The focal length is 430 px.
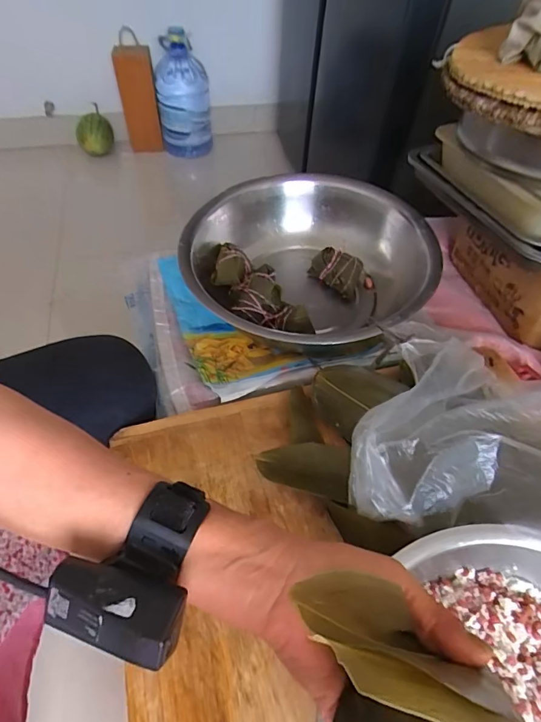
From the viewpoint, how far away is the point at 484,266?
68.8cm

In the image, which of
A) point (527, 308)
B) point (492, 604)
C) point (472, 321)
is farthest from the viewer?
point (472, 321)

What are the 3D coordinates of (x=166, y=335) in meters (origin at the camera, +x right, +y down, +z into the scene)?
(-0.154, -0.038, 0.632)

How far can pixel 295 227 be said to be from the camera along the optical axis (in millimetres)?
787

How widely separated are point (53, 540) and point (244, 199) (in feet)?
2.107

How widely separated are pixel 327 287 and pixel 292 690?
561mm

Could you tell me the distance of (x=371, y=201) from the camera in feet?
2.342

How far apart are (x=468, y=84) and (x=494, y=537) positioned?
1.579 ft

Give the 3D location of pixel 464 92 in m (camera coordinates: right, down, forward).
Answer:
(0.221, -0.306, 0.485)

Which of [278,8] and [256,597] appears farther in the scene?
[278,8]

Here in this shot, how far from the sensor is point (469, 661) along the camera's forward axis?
0.223 meters

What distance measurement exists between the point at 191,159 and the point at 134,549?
1.963 metres

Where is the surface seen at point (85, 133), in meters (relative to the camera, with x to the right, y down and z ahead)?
(-0.727, -0.896, 1.674)

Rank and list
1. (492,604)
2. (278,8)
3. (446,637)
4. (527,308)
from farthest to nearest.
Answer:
(278,8)
(527,308)
(492,604)
(446,637)

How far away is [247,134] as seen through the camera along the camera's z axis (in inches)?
77.88

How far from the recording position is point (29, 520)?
24.5 cm

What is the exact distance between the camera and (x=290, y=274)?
0.754 metres

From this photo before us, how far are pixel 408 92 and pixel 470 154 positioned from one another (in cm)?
56.3

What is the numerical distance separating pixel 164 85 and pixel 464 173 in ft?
4.679

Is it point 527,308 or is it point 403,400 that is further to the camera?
point 527,308

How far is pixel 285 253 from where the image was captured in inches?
31.05

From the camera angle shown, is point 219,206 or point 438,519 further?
point 219,206

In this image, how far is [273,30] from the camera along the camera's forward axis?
6.583 ft
